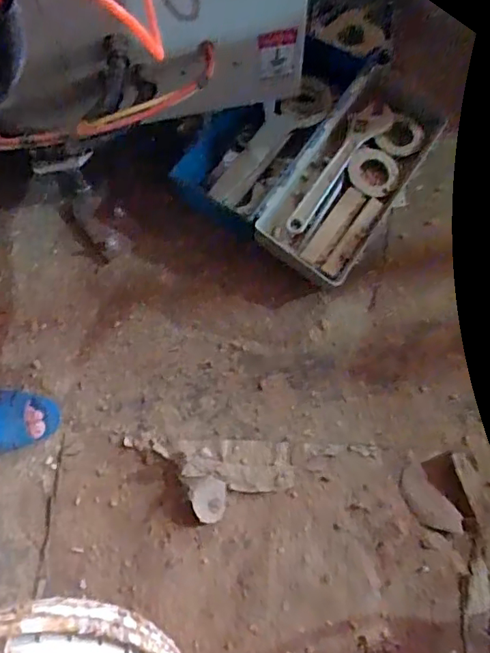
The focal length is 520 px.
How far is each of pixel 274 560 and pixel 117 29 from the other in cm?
70.4

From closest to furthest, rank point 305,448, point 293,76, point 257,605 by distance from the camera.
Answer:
point 257,605
point 305,448
point 293,76

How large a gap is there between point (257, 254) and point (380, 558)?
1.528 feet

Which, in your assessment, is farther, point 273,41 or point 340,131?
point 340,131

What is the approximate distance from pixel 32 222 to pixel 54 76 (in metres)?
0.237

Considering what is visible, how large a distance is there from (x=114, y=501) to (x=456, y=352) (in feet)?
1.784

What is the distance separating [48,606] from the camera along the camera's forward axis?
446mm

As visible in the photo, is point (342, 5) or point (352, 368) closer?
point (352, 368)

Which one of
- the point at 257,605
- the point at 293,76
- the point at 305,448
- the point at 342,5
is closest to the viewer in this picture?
the point at 257,605

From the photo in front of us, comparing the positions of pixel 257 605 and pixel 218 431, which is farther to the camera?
pixel 218 431

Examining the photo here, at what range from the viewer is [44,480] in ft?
2.388

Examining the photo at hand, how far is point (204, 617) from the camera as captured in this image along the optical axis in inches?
26.07

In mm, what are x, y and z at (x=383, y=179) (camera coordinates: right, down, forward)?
(226, -240, 846)

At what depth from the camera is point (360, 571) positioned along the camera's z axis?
2.213 feet

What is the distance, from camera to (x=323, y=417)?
75.2 cm

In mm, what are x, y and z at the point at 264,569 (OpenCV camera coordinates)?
(25, 318, 678)

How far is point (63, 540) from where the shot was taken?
2.312 ft

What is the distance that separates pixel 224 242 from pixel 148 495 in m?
0.399

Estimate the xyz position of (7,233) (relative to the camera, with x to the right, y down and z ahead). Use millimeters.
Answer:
(-381, -149, 831)

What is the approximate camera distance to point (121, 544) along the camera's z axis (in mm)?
697

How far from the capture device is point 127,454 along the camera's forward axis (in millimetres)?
736

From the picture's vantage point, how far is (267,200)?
78.1 centimetres

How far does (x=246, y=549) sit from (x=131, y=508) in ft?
0.548
